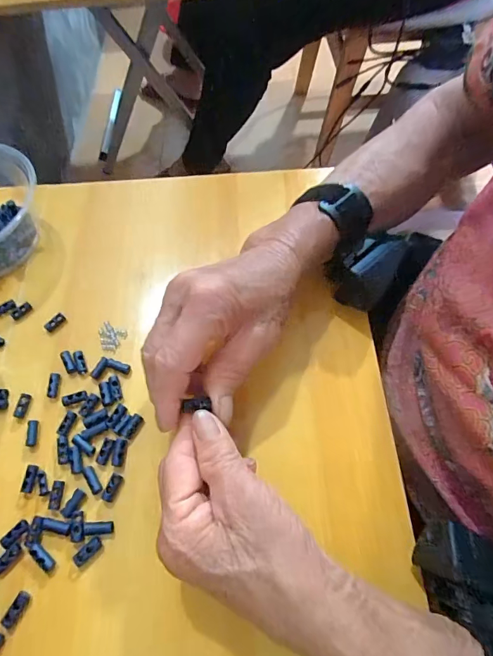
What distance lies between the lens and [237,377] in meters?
0.239

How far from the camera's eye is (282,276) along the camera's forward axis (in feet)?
0.824

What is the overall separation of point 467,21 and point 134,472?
0.977 metres

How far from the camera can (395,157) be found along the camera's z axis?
31.4 cm

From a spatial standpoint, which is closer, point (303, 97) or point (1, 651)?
point (1, 651)

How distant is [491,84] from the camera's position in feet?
0.863

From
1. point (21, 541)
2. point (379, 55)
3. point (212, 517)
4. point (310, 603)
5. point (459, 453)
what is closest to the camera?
point (310, 603)

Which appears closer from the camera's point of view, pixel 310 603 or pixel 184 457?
pixel 310 603

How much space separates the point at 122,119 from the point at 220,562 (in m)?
1.203

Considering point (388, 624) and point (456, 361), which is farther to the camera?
point (456, 361)

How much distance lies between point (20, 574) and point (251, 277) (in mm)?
237

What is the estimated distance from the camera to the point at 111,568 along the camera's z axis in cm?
23.9

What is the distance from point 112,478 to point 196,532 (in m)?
0.098

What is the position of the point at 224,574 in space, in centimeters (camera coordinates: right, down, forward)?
(-1.2, 11.4, 18.1)

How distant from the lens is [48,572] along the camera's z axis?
23.5 centimetres

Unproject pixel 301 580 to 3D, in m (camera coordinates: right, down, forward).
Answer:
(0.022, 0.112, 0.179)

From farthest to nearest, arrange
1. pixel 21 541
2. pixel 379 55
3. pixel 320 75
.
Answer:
1. pixel 320 75
2. pixel 379 55
3. pixel 21 541

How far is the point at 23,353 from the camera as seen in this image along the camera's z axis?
303 mm

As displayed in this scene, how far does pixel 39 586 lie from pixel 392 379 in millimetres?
288

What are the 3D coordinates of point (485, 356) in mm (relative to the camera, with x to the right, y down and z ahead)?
(141, 17, 255)

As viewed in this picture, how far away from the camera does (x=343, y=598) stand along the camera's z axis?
186mm

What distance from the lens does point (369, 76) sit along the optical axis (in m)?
0.867

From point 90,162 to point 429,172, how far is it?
127.0cm
